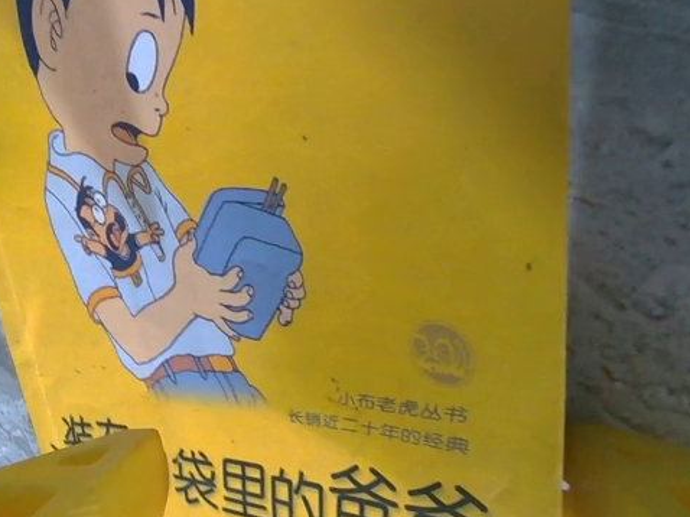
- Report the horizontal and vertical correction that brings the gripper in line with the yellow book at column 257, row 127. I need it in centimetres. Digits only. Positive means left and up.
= (1.6, 5.0)
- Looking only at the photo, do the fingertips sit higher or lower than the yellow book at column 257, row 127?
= lower
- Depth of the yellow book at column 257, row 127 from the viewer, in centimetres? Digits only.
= 8.8
